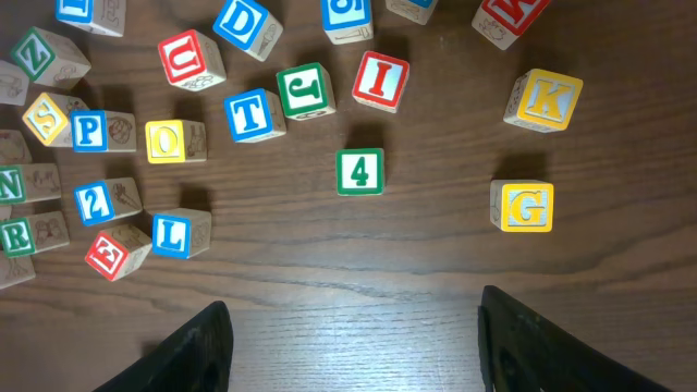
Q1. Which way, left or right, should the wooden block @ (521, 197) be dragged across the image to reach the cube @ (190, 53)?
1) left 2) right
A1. 1

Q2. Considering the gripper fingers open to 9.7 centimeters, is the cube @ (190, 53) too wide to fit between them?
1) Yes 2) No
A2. 2

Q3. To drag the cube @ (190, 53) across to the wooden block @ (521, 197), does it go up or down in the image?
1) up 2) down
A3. 2

